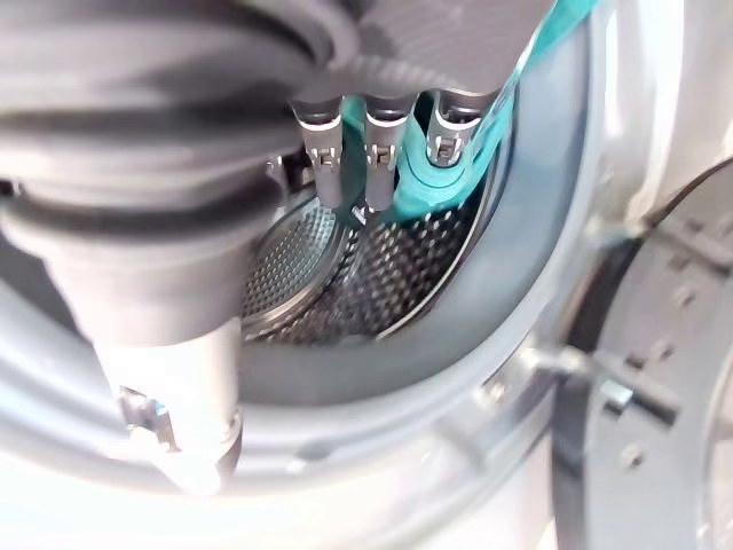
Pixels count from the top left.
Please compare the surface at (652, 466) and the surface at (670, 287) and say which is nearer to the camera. the surface at (652, 466)
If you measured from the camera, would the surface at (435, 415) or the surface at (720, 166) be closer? the surface at (435, 415)
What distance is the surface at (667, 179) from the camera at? 9.4 inches
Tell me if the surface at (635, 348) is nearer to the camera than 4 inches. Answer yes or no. no
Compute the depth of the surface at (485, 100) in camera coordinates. 3.3 inches
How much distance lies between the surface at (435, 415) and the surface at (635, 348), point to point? 4.6 inches
